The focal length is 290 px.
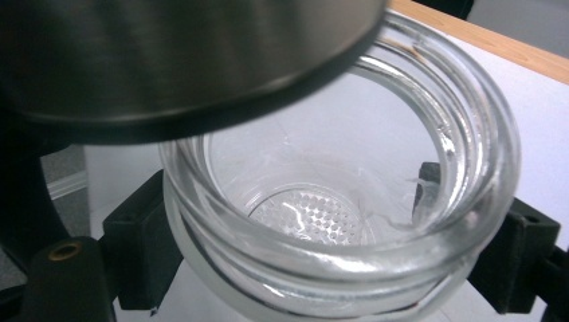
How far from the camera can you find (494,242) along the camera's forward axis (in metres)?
0.072

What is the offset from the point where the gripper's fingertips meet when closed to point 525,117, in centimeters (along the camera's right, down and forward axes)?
(24.2, -5.2, 18.9)

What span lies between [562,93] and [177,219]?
42.8cm

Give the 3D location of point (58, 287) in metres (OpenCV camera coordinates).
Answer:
(-0.040, 0.022, 0.051)

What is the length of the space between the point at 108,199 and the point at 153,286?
24.1 centimetres

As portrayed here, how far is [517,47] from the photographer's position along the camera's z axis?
40.2 centimetres

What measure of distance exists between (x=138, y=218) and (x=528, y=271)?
90 mm

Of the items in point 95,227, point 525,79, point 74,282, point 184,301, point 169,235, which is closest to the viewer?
point 74,282

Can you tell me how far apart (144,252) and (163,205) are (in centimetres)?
1.2

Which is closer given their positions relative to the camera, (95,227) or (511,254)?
(511,254)

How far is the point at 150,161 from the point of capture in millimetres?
300

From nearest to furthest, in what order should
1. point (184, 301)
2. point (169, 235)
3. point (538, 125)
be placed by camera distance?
point (169, 235), point (184, 301), point (538, 125)

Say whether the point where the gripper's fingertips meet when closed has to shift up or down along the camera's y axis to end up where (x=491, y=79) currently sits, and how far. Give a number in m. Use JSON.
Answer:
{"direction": "up", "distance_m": 0.097}

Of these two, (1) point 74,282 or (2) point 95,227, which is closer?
(1) point 74,282

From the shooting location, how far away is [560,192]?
23.8cm

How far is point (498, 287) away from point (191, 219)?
0.078 metres

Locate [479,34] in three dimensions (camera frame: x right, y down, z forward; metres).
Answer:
(0.295, -0.191, 0.436)

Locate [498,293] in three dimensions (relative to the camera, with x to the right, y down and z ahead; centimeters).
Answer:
(5.3, 3.3, 7.2)

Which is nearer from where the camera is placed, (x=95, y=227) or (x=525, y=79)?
(x=95, y=227)

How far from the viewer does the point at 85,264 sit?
0.184ft

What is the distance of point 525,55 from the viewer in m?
0.386

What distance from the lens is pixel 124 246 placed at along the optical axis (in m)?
0.064

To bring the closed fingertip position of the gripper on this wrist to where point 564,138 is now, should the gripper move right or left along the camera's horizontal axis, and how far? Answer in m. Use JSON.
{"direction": "right", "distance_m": 0.259}

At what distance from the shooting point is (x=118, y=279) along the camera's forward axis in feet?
0.218

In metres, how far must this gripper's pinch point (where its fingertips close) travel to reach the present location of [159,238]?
0.058

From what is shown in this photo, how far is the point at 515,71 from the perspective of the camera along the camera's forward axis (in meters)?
0.356

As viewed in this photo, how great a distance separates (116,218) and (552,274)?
0.315 feet
